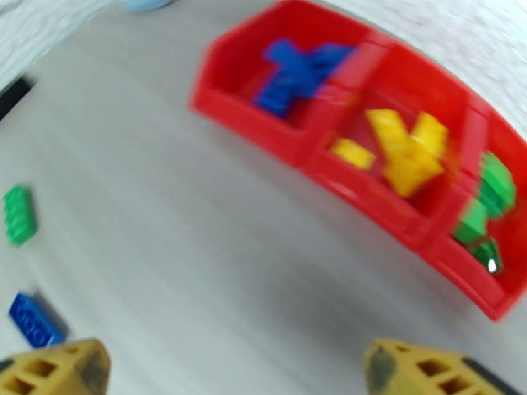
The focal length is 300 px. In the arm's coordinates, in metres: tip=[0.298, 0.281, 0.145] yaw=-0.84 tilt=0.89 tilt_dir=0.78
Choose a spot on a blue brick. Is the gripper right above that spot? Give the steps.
Blue brick: at (32, 320)
Where the gripper would land: (256, 347)
Gap right in the picture: about -0.203 m
Gap up in the picture: about 0.004 m
Picture right, in the arm's axes = (cos(yaw), sin(yaw)) = (cos(-0.84), sin(-0.84)) = (0.667, -0.745)
Picture up, in the arm's axes = (-sin(yaw), cos(yaw)) = (0.745, 0.667)
Move = gap right * picture right + gap up * picture up = -0.203 * (0.667, -0.745) + 0.004 * (0.745, 0.667) = (-0.132, 0.154) m
New position = tip + move = (0.298, 0.281) + (-0.132, 0.154) = (0.166, 0.435) m
Length of the move = sqrt((-0.132)^2 + 0.154^2) = 0.203 m
Lined up (within 0.02 m)? 0.203 >= 0.02, so no
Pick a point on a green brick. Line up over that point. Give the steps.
Green brick: at (18, 202)
Where the gripper would land: (256, 347)
Gap right in the picture: about -0.255 m
Gap up in the picture: about 0.126 m
Picture right, in the arm's axes = (cos(yaw), sin(yaw)) = (cos(-0.84), sin(-0.84)) = (0.667, -0.745)
Picture up, in the arm's axes = (-sin(yaw), cos(yaw)) = (0.745, 0.667)
Move = gap right * picture right + gap up * picture up = -0.255 * (0.667, -0.745) + 0.126 * (0.745, 0.667) = (-0.076, 0.274) m
New position = tip + move = (0.298, 0.281) + (-0.076, 0.274) = (0.222, 0.555) m
Length of the move = sqrt((-0.076)^2 + 0.274^2) = 0.284 m
Lined up already (within 0.02 m)? 0.284 >= 0.02, so no
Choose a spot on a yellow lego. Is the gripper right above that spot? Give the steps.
Yellow lego: at (345, 149)
Where the gripper would land: (256, 347)
Gap right in the picture: about 0.084 m
Gap up in the picture: about 0.158 m
Picture right, in the arm's axes = (cos(yaw), sin(yaw)) = (cos(-0.84), sin(-0.84)) = (0.667, -0.745)
Picture up, in the arm's axes = (-sin(yaw), cos(yaw)) = (0.745, 0.667)
Move = gap right * picture right + gap up * picture up = 0.084 * (0.667, -0.745) + 0.158 * (0.745, 0.667) = (0.174, 0.043) m
New position = tip + move = (0.298, 0.281) + (0.174, 0.043) = (0.472, 0.324) m
Length of the move = sqrt(0.174^2 + 0.043^2) = 0.179 m
Lined up (within 0.02 m)? 0.179 >= 0.02, so no
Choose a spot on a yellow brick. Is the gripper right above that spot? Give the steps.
Yellow brick: at (429, 131)
Where the gripper would land: (256, 347)
Gap right in the picture: about 0.184 m
Gap up in the picture: about 0.183 m
Picture right, in the arm's axes = (cos(yaw), sin(yaw)) = (cos(-0.84), sin(-0.84)) = (0.667, -0.745)
Picture up, in the arm's axes = (-sin(yaw), cos(yaw)) = (0.745, 0.667)
Move = gap right * picture right + gap up * picture up = 0.184 * (0.667, -0.745) + 0.183 * (0.745, 0.667) = (0.259, -0.015) m
New position = tip + move = (0.298, 0.281) + (0.259, -0.015) = (0.557, 0.266) m
Length of the move = sqrt(0.259^2 + (-0.015)^2) = 0.259 m
Lined up (within 0.02 m)? 0.259 >= 0.02, so no
